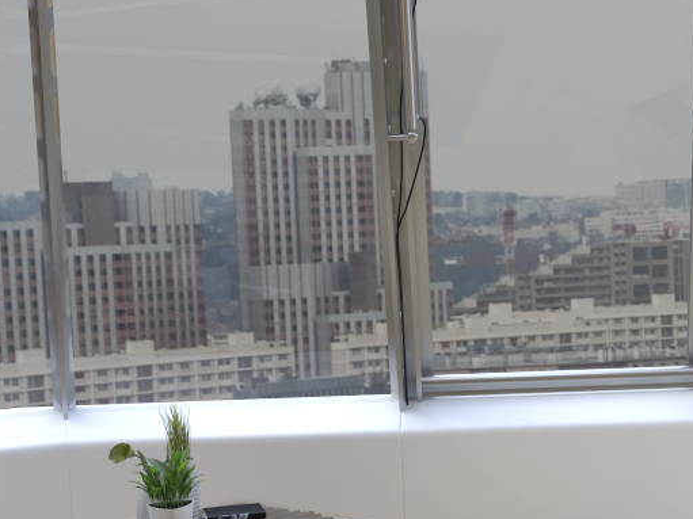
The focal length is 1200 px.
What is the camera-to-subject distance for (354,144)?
5.62 m

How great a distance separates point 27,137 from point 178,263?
0.89 metres

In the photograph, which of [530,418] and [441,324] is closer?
[530,418]

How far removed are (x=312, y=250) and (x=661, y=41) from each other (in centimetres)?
187

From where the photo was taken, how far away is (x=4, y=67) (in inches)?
220

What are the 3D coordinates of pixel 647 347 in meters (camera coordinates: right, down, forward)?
(1.47, 0.43, 5.78)

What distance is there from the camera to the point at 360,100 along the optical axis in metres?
5.56

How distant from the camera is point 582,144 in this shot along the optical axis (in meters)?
5.53

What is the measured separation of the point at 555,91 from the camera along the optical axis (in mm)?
5468

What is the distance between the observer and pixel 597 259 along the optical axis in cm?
567

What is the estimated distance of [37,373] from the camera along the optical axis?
19.8 ft

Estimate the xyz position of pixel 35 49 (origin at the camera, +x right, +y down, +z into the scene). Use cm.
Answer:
(-139, -94, 559)

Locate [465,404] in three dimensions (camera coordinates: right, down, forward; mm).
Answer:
(566, 688, 5657)

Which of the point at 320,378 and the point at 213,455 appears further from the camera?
the point at 320,378

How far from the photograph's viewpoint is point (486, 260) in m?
5.73

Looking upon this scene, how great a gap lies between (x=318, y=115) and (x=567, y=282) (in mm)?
1419

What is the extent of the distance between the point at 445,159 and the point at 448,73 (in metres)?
0.39

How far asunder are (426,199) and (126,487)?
1.93 meters

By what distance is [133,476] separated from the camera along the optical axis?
18.3 feet

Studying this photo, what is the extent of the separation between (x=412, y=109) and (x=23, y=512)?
2.53 meters

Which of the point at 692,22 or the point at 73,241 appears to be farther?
the point at 73,241
